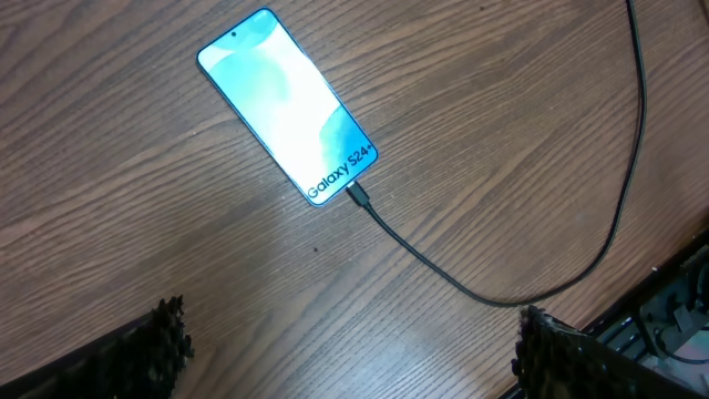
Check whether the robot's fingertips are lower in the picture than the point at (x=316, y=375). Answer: no
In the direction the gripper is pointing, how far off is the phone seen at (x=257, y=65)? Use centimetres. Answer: 24.1
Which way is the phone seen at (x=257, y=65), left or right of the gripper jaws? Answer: left
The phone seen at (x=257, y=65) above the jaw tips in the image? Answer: yes
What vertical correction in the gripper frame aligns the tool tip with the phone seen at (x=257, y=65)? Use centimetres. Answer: 4.1 up
